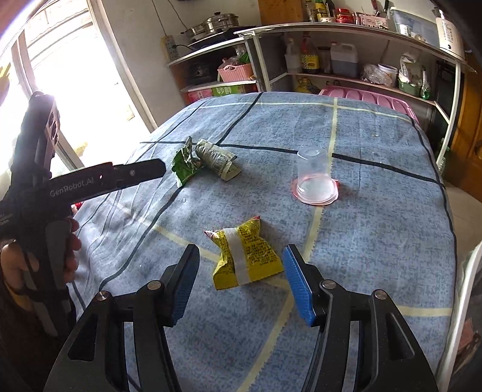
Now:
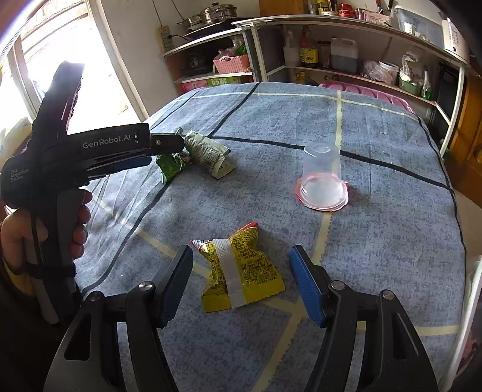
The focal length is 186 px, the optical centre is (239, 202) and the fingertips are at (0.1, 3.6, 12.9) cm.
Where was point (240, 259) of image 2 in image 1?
[245, 243]
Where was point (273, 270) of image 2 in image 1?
[272, 253]
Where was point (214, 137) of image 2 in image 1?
[222, 145]
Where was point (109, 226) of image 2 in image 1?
[127, 225]
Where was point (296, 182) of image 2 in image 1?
[293, 182]
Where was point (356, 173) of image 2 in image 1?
[347, 173]
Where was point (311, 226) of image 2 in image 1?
[305, 217]
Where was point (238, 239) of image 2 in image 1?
[244, 227]
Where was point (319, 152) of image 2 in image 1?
[310, 155]
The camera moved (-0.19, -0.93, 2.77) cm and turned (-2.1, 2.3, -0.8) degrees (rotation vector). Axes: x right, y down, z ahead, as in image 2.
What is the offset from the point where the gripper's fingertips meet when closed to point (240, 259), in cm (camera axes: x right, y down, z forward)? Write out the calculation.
Same point in image 1: (245, 243)
Lens distortion: too large to triangulate
Depth by eye ≈ 10.7 cm
Right of the camera = (x - centre x) * depth / focal length = (240 - 239) * 10.7 / 186 = 0.1 cm
Down from the camera = (y - centre y) * depth / focal length = (259 - 202) * 10.7 / 186 = 3.3 cm
Offset = (right, down, depth) - fingertips = (0.1, 3.3, 10.7) - (0.1, 3.6, 12.9) = (0.0, -0.3, -2.2) cm
Between the fingers? yes
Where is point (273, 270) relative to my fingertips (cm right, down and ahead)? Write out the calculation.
Same point in image 1: (272, 253)
Lens distortion: too large to triangulate
Depth by eye ≈ 11.2 cm
Right of the camera ≈ 2.1 cm
Down from the camera ≈ 4.3 cm
Offset = (right, down, depth) - fingertips = (2.1, 4.3, 11.2) - (0.1, 3.6, 12.9) = (2.0, 0.7, -1.7) cm
Between the fingers? maybe
